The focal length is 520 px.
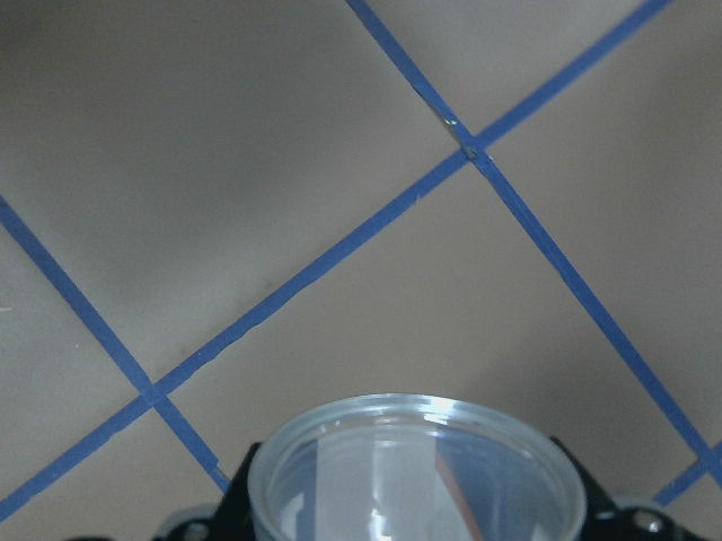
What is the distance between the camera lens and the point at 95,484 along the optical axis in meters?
0.305

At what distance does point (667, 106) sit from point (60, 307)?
387mm

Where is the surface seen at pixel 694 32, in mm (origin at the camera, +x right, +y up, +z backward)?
(209, 151, -327)

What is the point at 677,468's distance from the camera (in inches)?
12.89

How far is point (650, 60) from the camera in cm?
32.5

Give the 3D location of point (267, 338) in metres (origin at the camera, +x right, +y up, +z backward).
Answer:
(-0.056, -0.040, -0.311)

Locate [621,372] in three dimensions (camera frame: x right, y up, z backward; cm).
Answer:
(16.1, -6.2, -32.5)

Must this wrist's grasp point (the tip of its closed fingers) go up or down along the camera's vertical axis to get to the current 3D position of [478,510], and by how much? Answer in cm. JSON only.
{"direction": "down", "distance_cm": 2.0}

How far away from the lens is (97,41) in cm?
30.5

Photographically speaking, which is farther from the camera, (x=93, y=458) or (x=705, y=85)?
(x=705, y=85)

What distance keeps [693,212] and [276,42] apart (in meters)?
0.277

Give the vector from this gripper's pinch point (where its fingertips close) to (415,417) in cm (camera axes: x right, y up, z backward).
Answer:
(0.6, 0.7, -2.0)

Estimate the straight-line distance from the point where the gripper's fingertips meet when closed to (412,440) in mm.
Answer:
16

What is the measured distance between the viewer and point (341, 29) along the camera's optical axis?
0.314 meters

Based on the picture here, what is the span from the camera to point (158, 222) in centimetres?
30.7

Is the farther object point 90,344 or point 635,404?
point 635,404

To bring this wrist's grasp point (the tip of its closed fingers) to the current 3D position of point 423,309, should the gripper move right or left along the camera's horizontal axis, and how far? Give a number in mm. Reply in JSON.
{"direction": "right", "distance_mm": 25}

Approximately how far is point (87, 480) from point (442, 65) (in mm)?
324

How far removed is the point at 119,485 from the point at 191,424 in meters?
0.055

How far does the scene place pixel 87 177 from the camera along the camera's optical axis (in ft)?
0.999

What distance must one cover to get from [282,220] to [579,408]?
215mm

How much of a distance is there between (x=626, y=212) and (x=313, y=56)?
0.214 m

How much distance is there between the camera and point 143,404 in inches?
12.06

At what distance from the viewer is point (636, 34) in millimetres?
325
